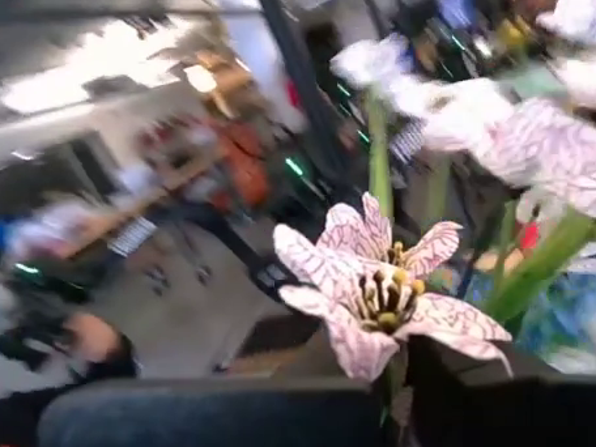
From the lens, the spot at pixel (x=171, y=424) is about 3.7 cm away.
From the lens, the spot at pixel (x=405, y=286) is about 9.0 cm away.
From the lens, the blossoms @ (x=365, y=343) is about 6.5 cm away.
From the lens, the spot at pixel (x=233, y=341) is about 293.0 cm away.
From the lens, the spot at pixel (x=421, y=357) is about 7.4 cm away.
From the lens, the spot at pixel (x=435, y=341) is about 6.7 cm away.
